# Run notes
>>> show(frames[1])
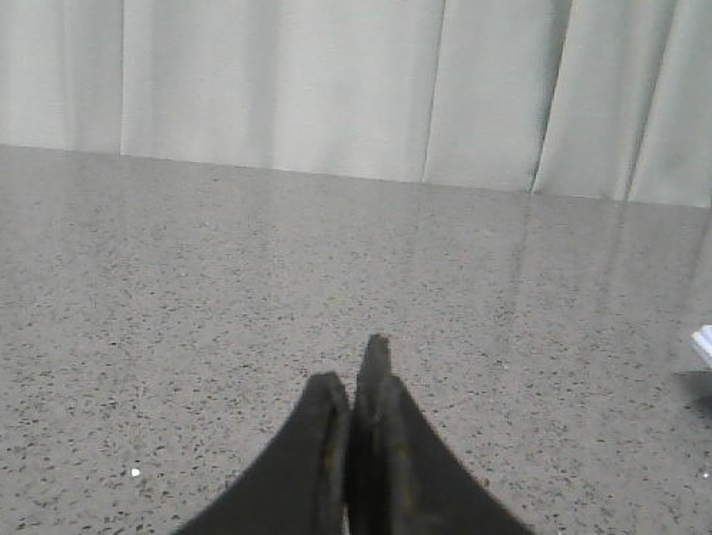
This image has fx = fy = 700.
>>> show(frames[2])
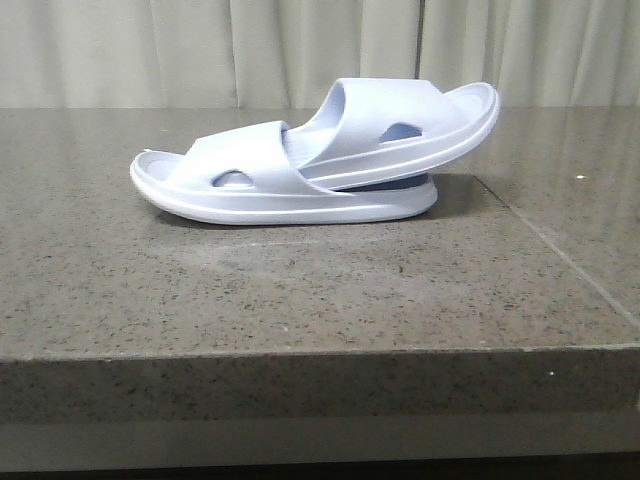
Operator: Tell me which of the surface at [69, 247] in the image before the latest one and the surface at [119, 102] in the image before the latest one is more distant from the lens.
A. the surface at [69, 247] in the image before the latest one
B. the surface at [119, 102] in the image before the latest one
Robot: B
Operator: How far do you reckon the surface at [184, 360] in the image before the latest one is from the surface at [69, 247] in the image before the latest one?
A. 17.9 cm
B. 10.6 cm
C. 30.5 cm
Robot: A
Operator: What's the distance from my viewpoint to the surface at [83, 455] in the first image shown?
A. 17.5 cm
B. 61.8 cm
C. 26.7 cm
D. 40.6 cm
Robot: C
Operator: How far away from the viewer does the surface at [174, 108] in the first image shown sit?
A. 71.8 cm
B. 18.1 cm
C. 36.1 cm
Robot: A
